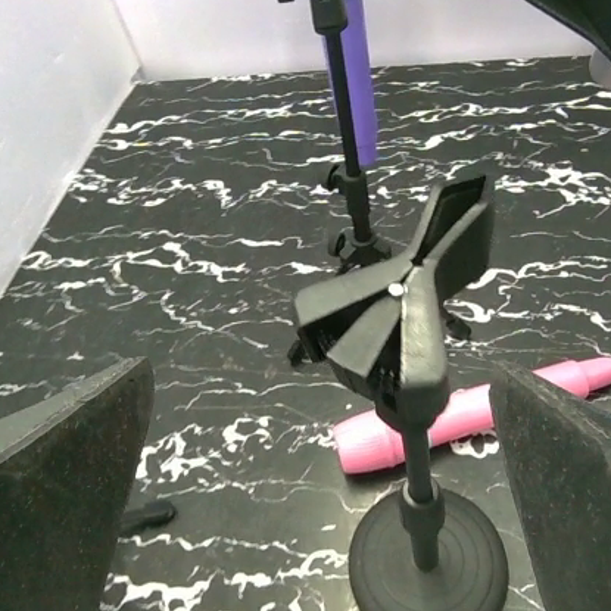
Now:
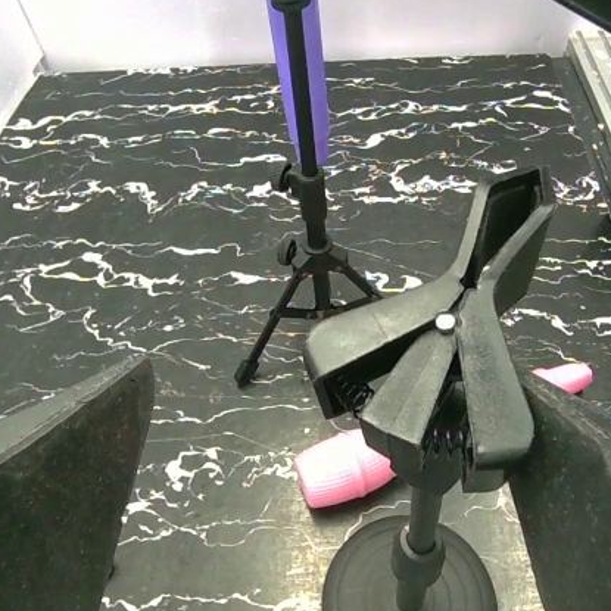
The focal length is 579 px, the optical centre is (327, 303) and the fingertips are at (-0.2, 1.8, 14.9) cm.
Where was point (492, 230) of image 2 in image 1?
[444, 223]
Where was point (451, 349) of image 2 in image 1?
[398, 310]
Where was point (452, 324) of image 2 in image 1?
[401, 291]
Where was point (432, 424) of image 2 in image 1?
[379, 364]
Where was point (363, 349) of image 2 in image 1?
[333, 307]
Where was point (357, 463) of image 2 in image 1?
[386, 435]
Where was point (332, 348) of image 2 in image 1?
[310, 305]
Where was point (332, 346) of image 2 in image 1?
[311, 304]
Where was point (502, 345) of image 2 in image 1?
[431, 311]
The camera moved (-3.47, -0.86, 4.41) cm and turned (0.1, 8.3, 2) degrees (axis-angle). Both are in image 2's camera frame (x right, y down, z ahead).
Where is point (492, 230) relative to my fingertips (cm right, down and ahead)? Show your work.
In image 1: (444, 223)
Lens distortion: small
Without the rotation = (444, 223) rotated by (-0.1, -8.3, -2) degrees = (356, 223)
Disparity in x = 356 - 492 = -136 px
Pixels from centre = 356 - 327 = 29 px
Depth = (focal length * move right - pixels from centre * move ahead) / disparity = (579 * (-3.47) - 29 * 4.41) / (-136) = (-2009.13 - 127.89) / (-136) = -2137.02 / (-136) = 15.7 cm
Right of the camera = (x - centre x) * depth / focal length = (492 - 327) * 15.7 / 579 = 4.5 cm
Down from the camera = (y - centre y) * depth / focal length = (230 - 303) * 15.7 / 579 = -2.0 cm
From the fingertips = (right, down, depth) - fingertips = (4.5, -2.0, 15.7) - (-0.2, 1.8, 14.9) = (4.7, -3.8, 0.8) cm
Between the fingers? no
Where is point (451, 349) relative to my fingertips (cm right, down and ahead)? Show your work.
In image 1: (398, 310)
Lens distortion: small
Without the rotation = (398, 310) rotated by (-0.1, -8.3, -2) degrees = (314, 310)
Disparity in x = 314 - 451 = -137 px
Pixels from centre = 314 - 327 = -13 px
Depth = (focal length * move right - pixels from centre * move ahead) / disparity = (579 * (-3.47) - (-13) * 4.41) / (-137) = (-2009.13 - (-57.33)) / (-137) = -1951.8 / (-137) = 14.2 cm
Right of the camera = (x - centre x) * depth / focal length = (451 - 327) * 14.2 / 579 = 3.0 cm
Down from the camera = (y - centre y) * depth / focal length = (349 - 303) * 14.2 / 579 = 1.1 cm
From the fingertips = (right, down, depth) - fingertips = (3.0, 1.1, 14.2) - (-0.2, 1.8, 14.9) = (3.2, -0.7, -0.7) cm
Between the fingers? maybe
